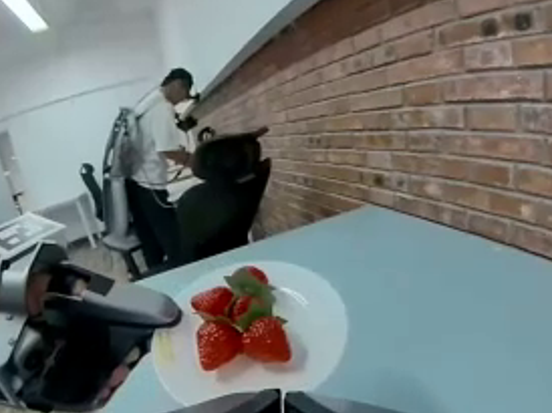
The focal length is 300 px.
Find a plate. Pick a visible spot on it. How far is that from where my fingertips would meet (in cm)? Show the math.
Where the fingertips would meet: at (264, 383), depth ~ 10.7 cm
Plate: at (313, 313), depth ~ 23.2 cm
Forward = object depth - fingertip depth = 23.2 - 10.7 = 12.5 cm
Right of the fingertips ~ 3.1 cm
Down from the fingertips ~ 0.4 cm
Straight-line distance = sqrt(forward**2 + right**2 + down**2) = sqrt(12.5**2 + 3.1**2 + 0.4**2) = 12.9 cm
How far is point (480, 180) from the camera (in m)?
0.580
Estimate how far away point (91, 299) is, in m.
0.204
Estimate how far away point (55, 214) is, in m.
3.607
